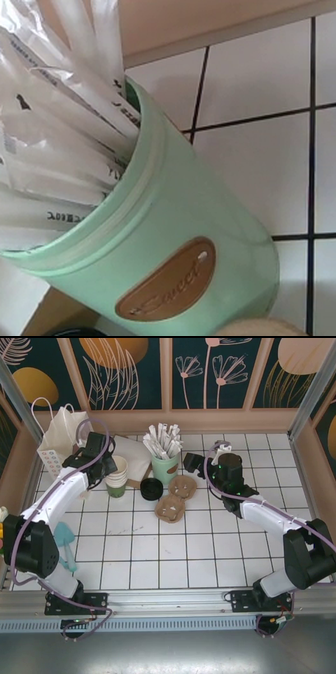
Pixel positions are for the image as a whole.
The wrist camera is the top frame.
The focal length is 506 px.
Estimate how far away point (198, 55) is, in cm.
47.9
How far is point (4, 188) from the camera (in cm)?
20.8
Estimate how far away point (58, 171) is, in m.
0.177
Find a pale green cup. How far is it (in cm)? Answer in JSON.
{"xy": [175, 244], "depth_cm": 23.7}
